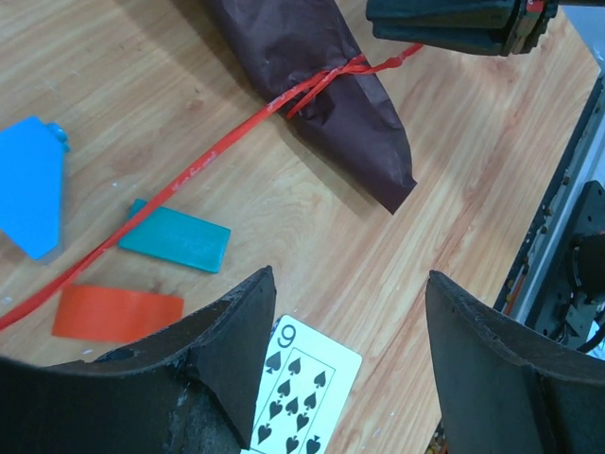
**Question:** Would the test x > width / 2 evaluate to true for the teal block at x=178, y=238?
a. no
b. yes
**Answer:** a

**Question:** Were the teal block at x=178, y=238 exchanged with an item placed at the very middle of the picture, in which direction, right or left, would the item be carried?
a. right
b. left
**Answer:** b

